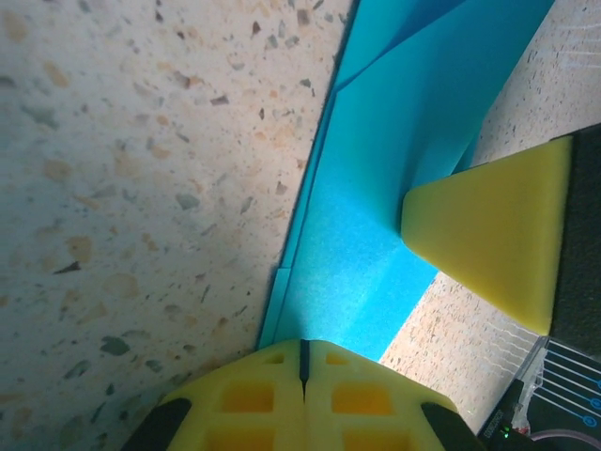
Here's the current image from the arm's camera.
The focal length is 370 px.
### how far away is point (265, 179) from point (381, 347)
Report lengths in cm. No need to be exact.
9 centimetres

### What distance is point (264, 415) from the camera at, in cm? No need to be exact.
6 centimetres

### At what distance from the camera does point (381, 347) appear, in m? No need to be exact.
0.13 metres

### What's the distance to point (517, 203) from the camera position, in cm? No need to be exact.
7 centimetres

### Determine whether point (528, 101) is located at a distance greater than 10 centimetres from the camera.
Yes

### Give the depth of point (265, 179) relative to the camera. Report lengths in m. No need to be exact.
0.07 metres

